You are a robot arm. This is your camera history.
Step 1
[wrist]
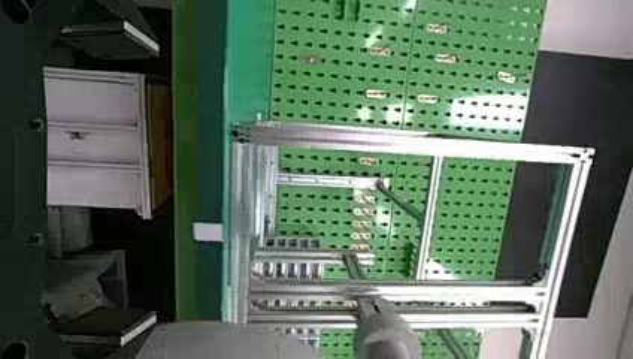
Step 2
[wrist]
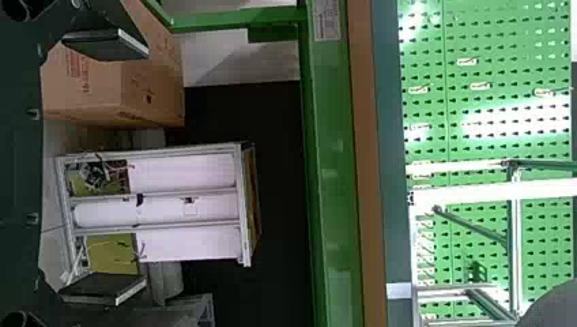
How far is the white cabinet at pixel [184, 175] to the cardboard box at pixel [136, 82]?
0.275 m
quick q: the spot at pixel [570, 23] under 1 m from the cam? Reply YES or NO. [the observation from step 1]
NO
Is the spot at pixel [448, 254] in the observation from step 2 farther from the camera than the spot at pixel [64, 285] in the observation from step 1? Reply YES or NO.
YES
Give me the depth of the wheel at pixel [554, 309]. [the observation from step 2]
0.266 m
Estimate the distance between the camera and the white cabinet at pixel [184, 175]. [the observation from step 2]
0.850 m
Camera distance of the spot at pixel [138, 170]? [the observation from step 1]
0.813 m
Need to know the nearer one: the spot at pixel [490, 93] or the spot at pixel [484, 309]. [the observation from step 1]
the spot at pixel [484, 309]
